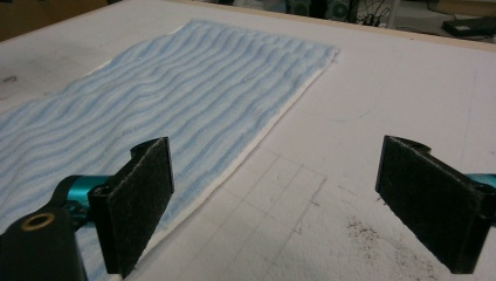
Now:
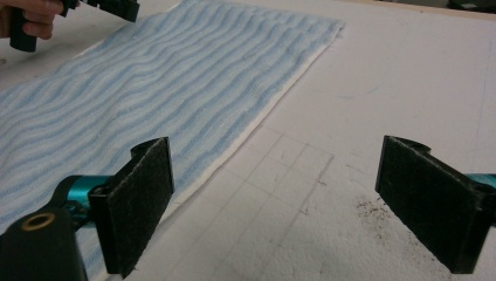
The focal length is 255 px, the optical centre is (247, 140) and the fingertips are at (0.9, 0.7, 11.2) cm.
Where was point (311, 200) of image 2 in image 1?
[305, 220]
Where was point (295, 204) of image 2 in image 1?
[289, 223]
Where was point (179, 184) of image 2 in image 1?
[180, 202]
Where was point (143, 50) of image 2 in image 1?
[148, 71]
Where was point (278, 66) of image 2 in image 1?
[276, 89]
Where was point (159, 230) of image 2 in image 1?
[160, 246]
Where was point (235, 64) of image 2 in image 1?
[235, 87]
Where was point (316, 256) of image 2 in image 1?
[308, 275]
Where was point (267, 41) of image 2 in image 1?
[266, 65]
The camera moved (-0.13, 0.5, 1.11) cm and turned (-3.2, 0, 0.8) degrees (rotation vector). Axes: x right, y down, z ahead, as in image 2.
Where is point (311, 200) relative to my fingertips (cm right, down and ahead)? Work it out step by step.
Same point in image 1: (305, 220)
Lens distortion: small
Corrected for the turn = (305, 220) rotated by (3.2, 0, -0.8) degrees = (305, 204)
Disparity in x = 305 - 311 = -6 px, too small to triangulate
Depth by eye ≈ 15.1 cm
Right of the camera = (x - centre x) · depth / focal length = (311 - 247) · 15.1 / 255 = 3.8 cm
Down from the camera = (y - centre y) · depth / focal length = (200 - 140) · 15.1 / 255 = 3.6 cm
Offset = (right, down, depth) - fingertips = (3.8, 3.6, 15.1) - (0.9, 0.7, 11.2) = (2.9, 2.9, 3.9) cm
Between the fingers? no
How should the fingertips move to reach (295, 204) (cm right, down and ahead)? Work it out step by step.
Same point in image 1: (289, 223)
Lens distortion: small
Corrected for the turn = (289, 223) rotated by (3.2, 0, -0.8) degrees = (289, 207)
Disparity in x = 289 - 295 = -6 px, too small to triangulate
Depth by eye ≈ 15.1 cm
Right of the camera = (x - centre x) · depth / focal length = (295 - 247) · 15.1 / 255 = 2.8 cm
Down from the camera = (y - centre y) · depth / focal length = (204 - 140) · 15.1 / 255 = 3.8 cm
Offset = (right, down, depth) - fingertips = (2.8, 3.8, 15.1) - (0.9, 0.7, 11.2) = (1.9, 3.1, 3.9) cm
Between the fingers? no
